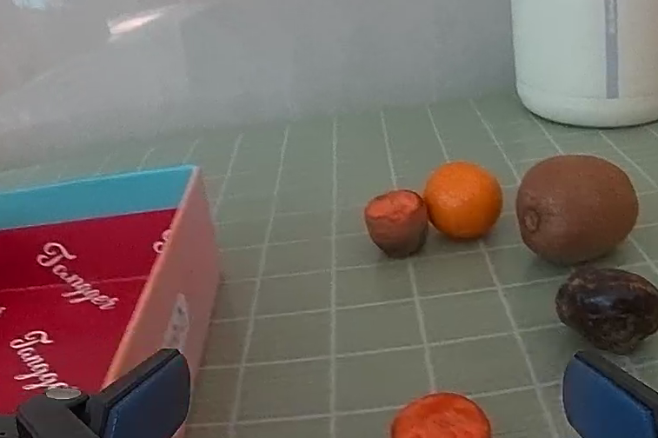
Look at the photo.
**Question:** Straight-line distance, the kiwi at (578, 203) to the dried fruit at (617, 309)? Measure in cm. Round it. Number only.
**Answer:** 7

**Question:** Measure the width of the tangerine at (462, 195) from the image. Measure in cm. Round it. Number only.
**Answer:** 4

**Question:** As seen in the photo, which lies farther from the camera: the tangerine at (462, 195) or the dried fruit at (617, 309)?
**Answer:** tangerine

